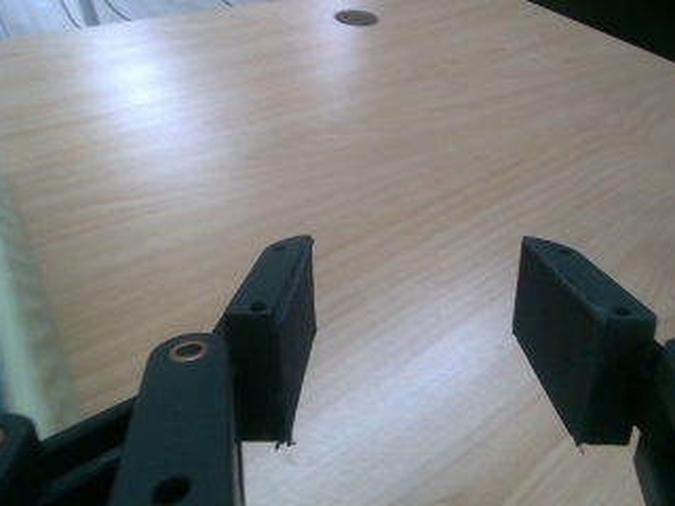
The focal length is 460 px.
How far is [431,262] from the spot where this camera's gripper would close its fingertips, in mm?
141

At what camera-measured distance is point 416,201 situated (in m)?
0.285

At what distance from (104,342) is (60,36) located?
35.3 cm

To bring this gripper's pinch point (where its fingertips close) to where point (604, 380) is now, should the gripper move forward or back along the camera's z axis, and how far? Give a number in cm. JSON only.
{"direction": "back", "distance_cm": 4.0}

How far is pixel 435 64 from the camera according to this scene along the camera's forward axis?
0.425 m

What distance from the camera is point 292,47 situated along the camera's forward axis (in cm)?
43.7

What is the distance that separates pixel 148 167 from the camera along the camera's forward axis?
0.299 meters

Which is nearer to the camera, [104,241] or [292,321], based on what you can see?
[292,321]

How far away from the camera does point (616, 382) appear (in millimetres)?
71

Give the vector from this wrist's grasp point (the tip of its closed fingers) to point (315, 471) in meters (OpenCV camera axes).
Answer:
(-0.028, 0.076, 0.061)

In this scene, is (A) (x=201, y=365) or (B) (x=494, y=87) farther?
(B) (x=494, y=87)

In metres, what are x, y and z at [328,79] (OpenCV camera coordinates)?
(-0.007, -0.150, 0.395)

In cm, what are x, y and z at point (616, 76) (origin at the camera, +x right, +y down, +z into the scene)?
(27.7, -17.5, 42.8)

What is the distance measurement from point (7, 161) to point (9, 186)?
2.8 centimetres

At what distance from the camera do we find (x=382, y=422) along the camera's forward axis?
18.6 cm

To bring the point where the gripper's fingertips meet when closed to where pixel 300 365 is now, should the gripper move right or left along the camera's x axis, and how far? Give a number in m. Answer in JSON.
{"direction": "left", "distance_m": 0.027}

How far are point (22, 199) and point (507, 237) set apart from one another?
28.2 centimetres

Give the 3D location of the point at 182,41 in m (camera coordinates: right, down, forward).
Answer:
(-0.143, -0.198, 0.435)

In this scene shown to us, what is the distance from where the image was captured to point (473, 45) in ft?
1.516

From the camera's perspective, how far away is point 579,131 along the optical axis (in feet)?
1.152

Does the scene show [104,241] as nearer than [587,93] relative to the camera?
Yes

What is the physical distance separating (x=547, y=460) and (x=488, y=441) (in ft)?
0.078

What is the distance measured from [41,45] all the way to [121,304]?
32.0cm

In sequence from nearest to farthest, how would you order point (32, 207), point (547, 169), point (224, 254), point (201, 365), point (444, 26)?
point (201, 365)
point (224, 254)
point (32, 207)
point (547, 169)
point (444, 26)

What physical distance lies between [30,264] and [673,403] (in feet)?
0.832

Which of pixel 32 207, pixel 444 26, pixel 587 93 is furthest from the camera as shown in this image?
pixel 444 26

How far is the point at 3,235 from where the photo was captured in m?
0.168
